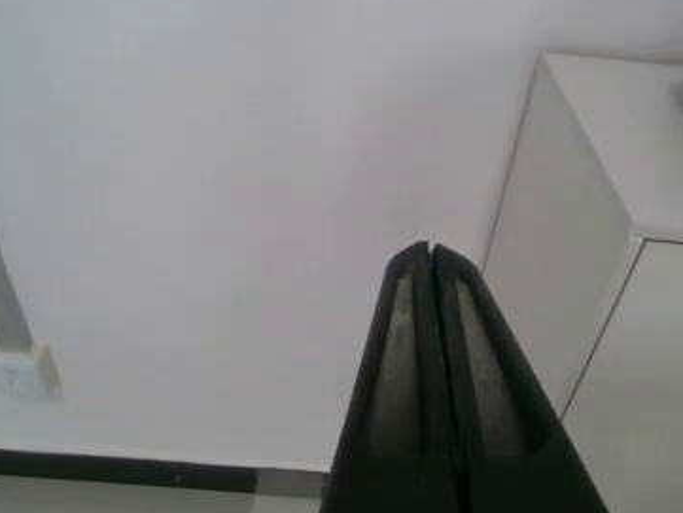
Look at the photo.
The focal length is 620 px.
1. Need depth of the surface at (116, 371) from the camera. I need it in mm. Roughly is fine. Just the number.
806
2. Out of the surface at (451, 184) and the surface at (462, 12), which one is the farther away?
surface at (451, 184)
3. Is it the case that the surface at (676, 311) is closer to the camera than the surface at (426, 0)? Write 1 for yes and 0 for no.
1
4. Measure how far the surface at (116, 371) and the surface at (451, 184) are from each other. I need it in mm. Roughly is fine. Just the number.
493
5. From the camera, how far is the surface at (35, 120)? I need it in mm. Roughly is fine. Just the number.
598
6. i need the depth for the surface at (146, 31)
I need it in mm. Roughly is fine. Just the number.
544
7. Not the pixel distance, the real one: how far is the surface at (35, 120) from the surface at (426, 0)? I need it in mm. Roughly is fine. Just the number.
372
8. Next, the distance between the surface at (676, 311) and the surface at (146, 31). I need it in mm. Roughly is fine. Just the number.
464
